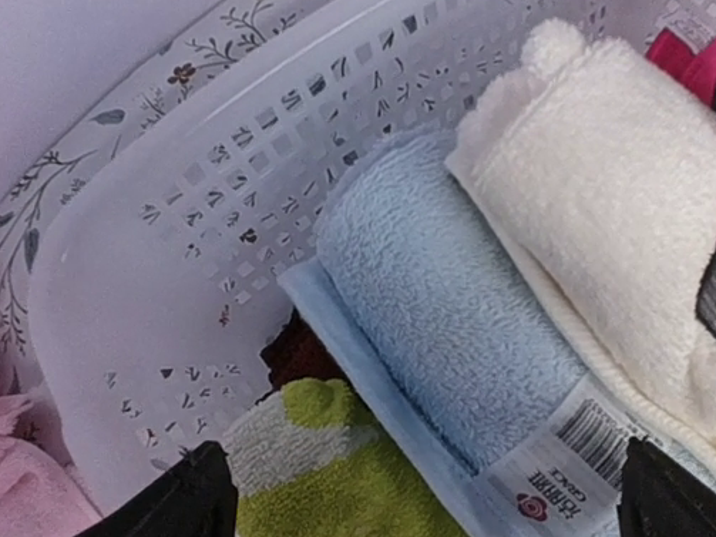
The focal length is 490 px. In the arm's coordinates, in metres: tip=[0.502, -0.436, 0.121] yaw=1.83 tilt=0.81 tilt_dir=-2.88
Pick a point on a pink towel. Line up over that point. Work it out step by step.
Pink towel: at (693, 70)
Going straight down, the gripper lands at: (427, 463)
Error right in the image ≈ 0.123 m
Error up in the image ≈ 0.152 m
Image right, in the arm's axes = (cos(yaw), sin(yaw)) = (cos(1.83), sin(1.83)) = (-0.256, 0.967)
Image up, in the arm's axes = (-sin(yaw), cos(yaw)) = (-0.967, -0.256)
Move = error right × image right + error up × image up = 0.123 × (-0.256, 0.967) + 0.152 × (-0.967, -0.256) = (-0.178, 0.080) m
Target = tip + move = (0.502, -0.436) + (-0.178, 0.080) = (0.324, -0.356) m
Distance to move = √((-0.178)² + 0.080²) = 0.195 m
Lined up before moving (within 0.02 m)? 0.195 ≥ 0.02, so no
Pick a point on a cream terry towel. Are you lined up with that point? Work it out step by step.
Cream terry towel: at (595, 167)
Going straight down, the gripper lands at: (427, 463)
Error right in the image ≈ 0.034 m
Error up in the image ≈ 0.059 m
Image right, in the arm's axes = (cos(yaw), sin(yaw)) = (cos(1.83), sin(1.83)) = (-0.256, 0.967)
Image up, in the arm's axes = (-sin(yaw), cos(yaw)) = (-0.967, -0.256)
Move = error right × image right + error up × image up = 0.034 × (-0.256, 0.967) + 0.059 × (-0.967, -0.256) = (-0.066, 0.018) m
Target = tip + move = (0.502, -0.436) + (-0.066, 0.018) = (0.436, -0.418) m
Distance to move = √((-0.066)² + 0.018²) = 0.068 m
Lined up (within 0.02 m)? 0.068 ≥ 0.02, so no
